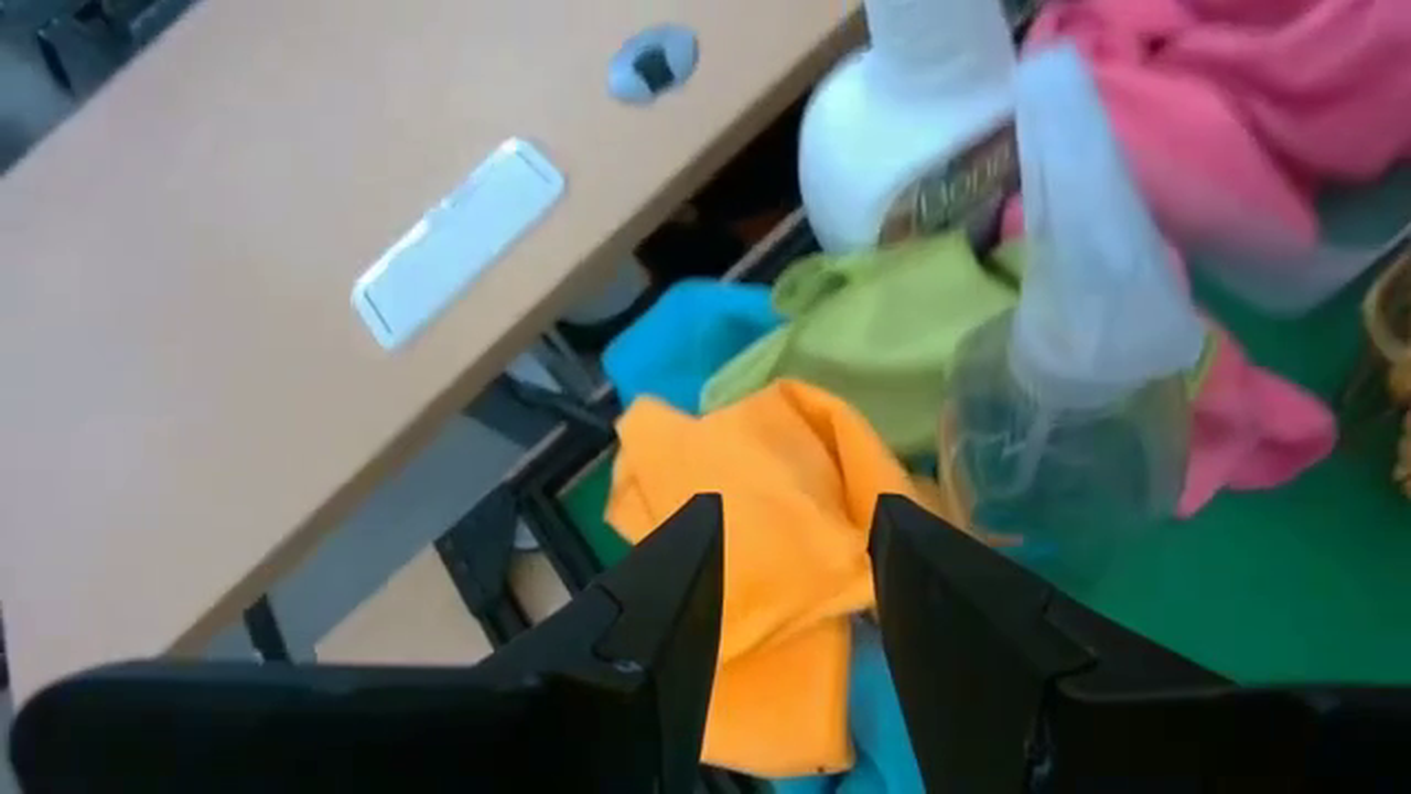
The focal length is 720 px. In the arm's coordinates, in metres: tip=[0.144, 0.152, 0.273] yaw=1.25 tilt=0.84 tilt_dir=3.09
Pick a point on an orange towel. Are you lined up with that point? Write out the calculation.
Orange towel: pixel (761, 519)
Going straight down, the gripper lands at: (897, 672)
Gap right in the image: about -0.044 m
Gap up in the image: about 0.056 m
Image right, in the arm's axes = (cos(yaw), sin(yaw)) = (cos(1.25), sin(1.25)) = (0.315, 0.949)
Image up, in the arm's axes = (-sin(yaw), cos(yaw)) = (-0.949, 0.315)
Move = gap right * image right + gap up * image up = -0.044 * (0.315, 0.949) + 0.056 * (-0.949, 0.315) = (-0.067, -0.024) m
Goal = tip + move = (0.144, 0.152) + (-0.067, -0.024) = (0.077, 0.128) m
Length of the move = sqrt((-0.067)^2 + (-0.024)^2) = 0.071 m
Lined up (within 0.02 m)? 0.071 >= 0.02, so no
